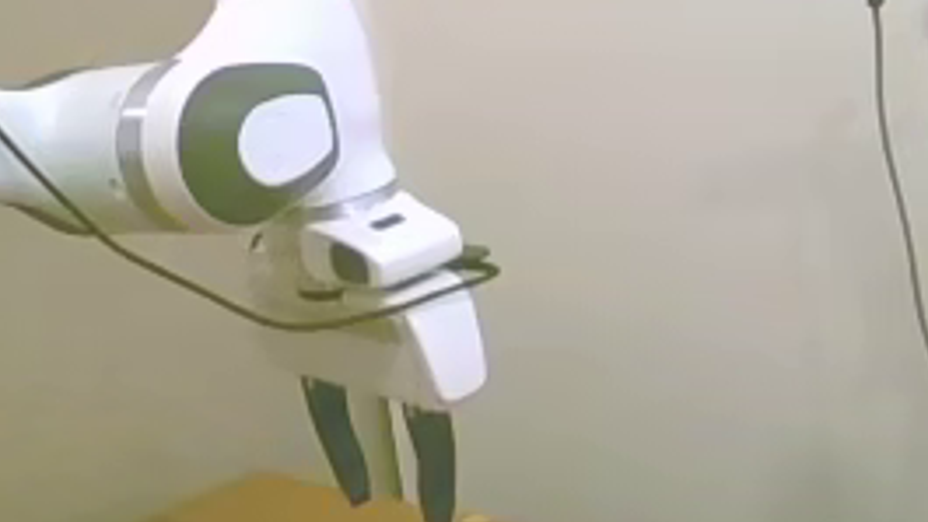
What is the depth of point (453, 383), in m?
0.786
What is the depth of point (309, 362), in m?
0.886
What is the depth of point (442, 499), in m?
0.859
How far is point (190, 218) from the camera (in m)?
0.722
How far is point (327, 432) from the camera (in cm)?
91.7
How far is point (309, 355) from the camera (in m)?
0.882
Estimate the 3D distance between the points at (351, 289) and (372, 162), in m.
0.076
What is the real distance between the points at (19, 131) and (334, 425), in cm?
28.6
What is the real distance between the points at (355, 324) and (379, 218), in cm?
7.1
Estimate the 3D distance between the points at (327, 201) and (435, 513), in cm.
21.0
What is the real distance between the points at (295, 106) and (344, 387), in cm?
24.1
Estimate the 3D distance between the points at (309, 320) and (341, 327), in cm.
3.5
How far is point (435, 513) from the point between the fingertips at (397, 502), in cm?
5.0
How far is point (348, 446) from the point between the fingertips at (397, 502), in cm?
5.2
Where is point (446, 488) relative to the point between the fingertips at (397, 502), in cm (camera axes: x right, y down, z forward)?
3.3, -1.5, -4.3
